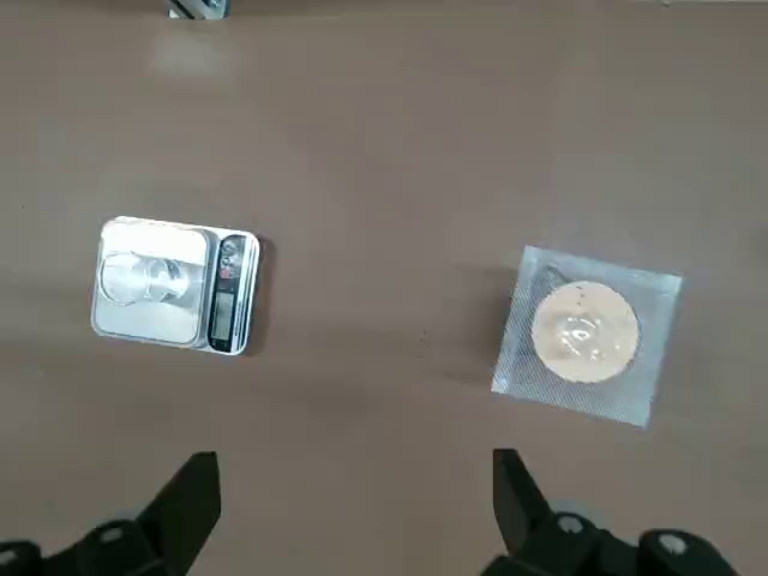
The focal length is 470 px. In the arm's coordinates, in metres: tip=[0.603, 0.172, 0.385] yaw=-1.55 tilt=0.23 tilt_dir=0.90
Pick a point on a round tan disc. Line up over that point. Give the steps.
Round tan disc: at (585, 333)
Spot straight below the gripper: (439, 347)
Gap right in the picture ~ 0.128 m
Gap up in the picture ~ 0.024 m
Picture right, in the arm's axes = (cos(yaw), sin(yaw)) = (cos(-1.55), sin(-1.55)) = (0.021, -1.000)
Picture up, in the arm's axes = (-sin(yaw), cos(yaw)) = (1.000, 0.021)
Move = gap right * picture right + gap up * picture up = 0.128 * (0.021, -1.000) + 0.024 * (1.000, 0.021) = (0.027, -0.127) m
New position = tip + move = (0.603, 0.172) + (0.027, -0.127) = (0.630, 0.045) m
Length of the move = sqrt(0.027**2 + (-0.127)**2) = 0.130 m
Lined up already (within 0.02 m)? 0.130 >= 0.02, so no
